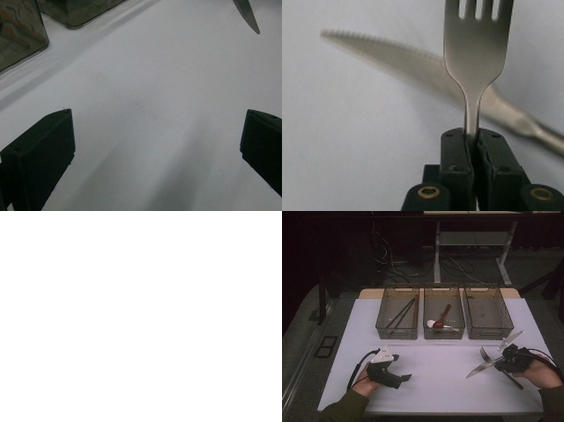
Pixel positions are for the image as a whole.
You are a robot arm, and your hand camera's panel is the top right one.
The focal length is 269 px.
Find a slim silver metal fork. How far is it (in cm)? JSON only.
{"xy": [478, 50], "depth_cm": 9.4}
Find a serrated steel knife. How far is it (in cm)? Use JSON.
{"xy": [501, 106], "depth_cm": 14.0}
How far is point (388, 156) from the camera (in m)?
0.140
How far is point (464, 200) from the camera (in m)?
0.076
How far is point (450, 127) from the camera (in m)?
0.141
